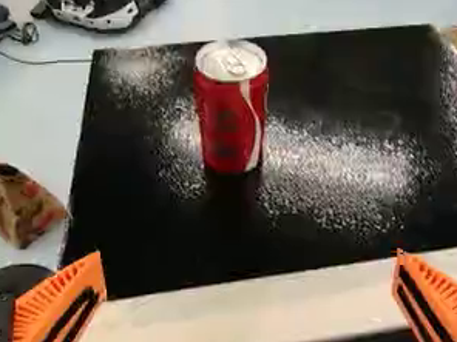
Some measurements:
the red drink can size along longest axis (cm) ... 11.6
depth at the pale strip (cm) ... 25.9
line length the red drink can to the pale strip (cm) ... 15.8
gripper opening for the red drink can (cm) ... 5.6
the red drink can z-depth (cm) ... 28.7
